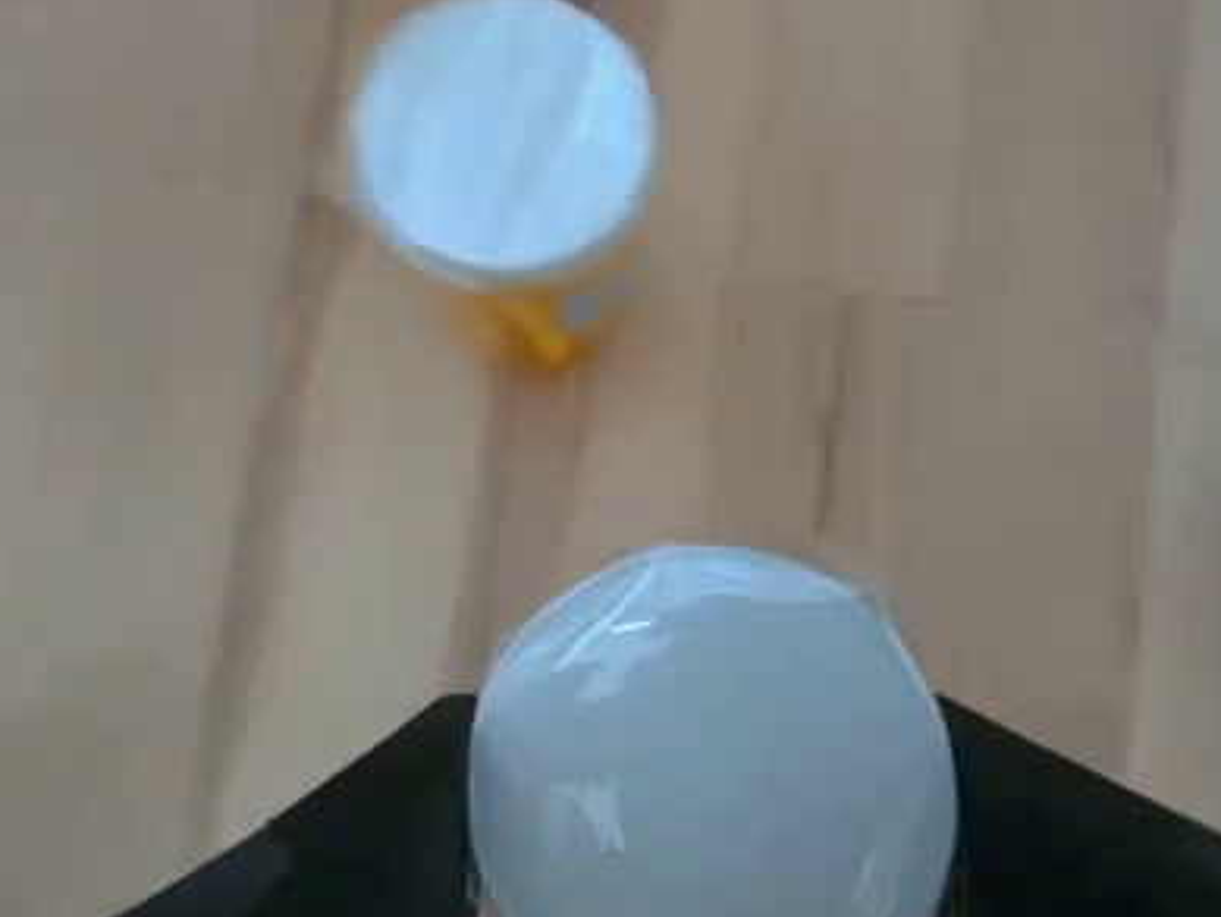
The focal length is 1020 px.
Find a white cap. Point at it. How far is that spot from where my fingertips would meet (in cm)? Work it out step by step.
Where the fingertips would meet: pixel (701, 746), depth ≈ 11.0 cm
White cap: pixel (506, 102), depth ≈ 14.6 cm
Ahead = object depth - fingertip depth = 14.6 - 11.0 = 3.6 cm
Right of the fingertips ≈ -2.5 cm
Down from the fingertips ≈ -8.7 cm
Distance = sqrt(ahead^2 + right^2 + down^2) = sqrt(3.6^2 + (-2.5)^2 + (-8.7)^2) = 9.7 cm
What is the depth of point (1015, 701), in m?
0.20
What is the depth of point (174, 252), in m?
0.21
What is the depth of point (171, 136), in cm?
21.5
